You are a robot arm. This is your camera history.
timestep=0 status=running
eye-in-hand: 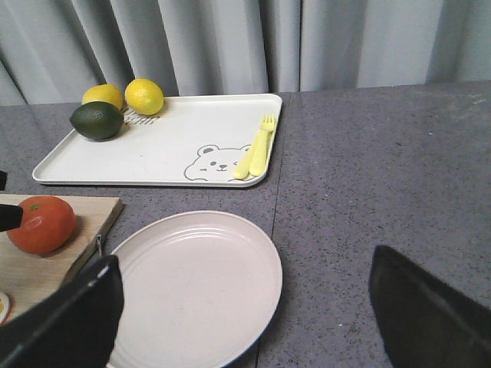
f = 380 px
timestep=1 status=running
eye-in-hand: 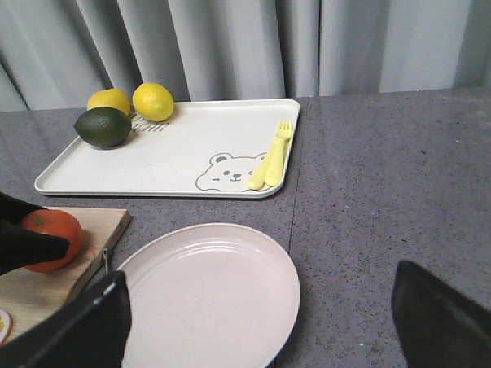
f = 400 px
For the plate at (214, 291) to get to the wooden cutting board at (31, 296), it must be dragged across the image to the left.
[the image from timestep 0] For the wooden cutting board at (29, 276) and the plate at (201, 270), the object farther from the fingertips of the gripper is the wooden cutting board.
